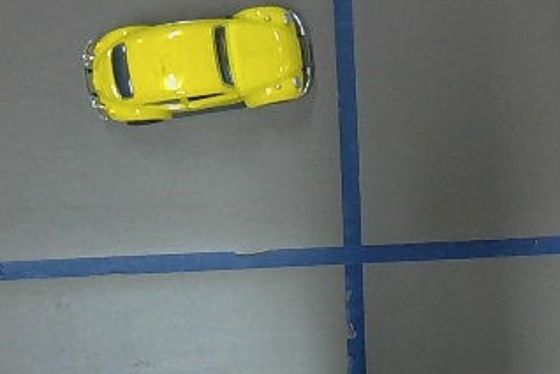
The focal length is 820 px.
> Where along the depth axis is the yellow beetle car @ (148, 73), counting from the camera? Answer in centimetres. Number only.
39.7
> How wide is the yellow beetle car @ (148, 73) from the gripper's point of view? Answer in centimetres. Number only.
4.2
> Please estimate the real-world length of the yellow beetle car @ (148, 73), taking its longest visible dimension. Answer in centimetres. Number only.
11.3
